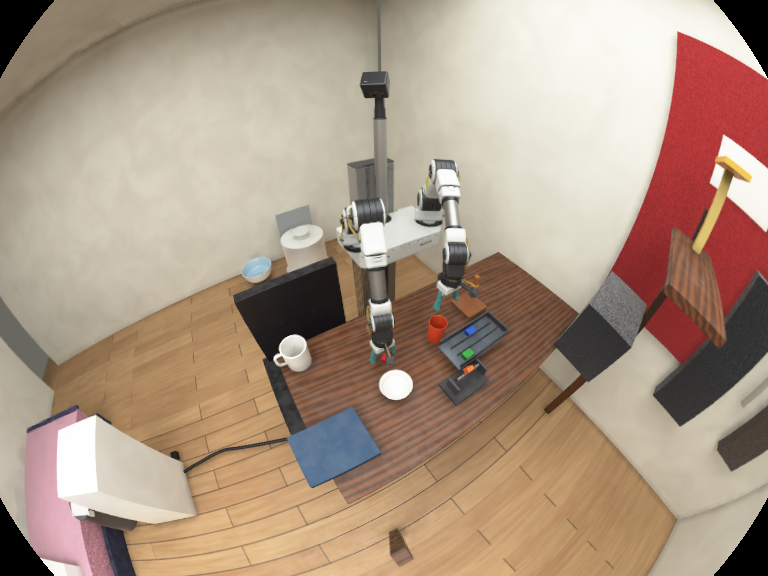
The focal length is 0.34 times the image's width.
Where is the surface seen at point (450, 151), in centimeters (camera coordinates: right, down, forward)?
(47.9, -98.2, 168.4)

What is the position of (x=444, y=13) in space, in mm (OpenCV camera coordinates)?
(403, -1827, 1035)

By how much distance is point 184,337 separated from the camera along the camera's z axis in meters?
1.88

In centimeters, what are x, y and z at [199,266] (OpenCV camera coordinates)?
(-184.1, -21.5, 218.3)

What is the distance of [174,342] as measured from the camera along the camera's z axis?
1833 mm

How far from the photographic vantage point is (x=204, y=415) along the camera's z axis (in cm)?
139.7

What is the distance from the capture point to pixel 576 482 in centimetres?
101.0

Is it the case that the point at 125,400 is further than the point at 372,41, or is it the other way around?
the point at 372,41

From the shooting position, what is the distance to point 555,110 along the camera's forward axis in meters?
0.91

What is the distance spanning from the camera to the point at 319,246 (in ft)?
7.51

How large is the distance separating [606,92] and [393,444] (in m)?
1.66

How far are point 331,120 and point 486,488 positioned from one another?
3052mm

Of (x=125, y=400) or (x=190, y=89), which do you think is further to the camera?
(x=125, y=400)

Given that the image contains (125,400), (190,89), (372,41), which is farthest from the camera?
(372,41)

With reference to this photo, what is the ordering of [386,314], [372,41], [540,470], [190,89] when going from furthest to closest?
1. [372,41]
2. [190,89]
3. [540,470]
4. [386,314]

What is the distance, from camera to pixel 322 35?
1.48m

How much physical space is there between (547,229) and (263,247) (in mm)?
2493

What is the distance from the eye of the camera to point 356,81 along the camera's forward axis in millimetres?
1930

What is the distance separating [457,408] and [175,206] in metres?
2.54

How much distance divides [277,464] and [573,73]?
8.560ft

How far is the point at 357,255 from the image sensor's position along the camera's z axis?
3.333 ft

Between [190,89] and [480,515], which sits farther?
[190,89]

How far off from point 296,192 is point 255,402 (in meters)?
1.90
